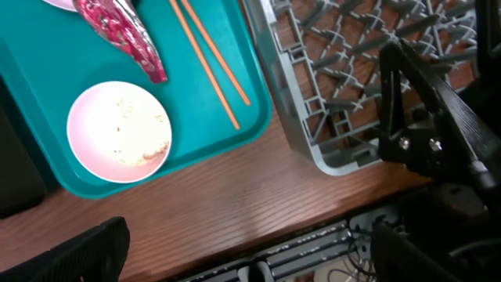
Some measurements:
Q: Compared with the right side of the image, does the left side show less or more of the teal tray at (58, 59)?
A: More.
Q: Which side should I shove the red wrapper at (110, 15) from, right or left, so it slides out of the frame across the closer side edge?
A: Right.
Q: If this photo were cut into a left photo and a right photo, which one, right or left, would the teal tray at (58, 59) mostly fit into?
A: Left.
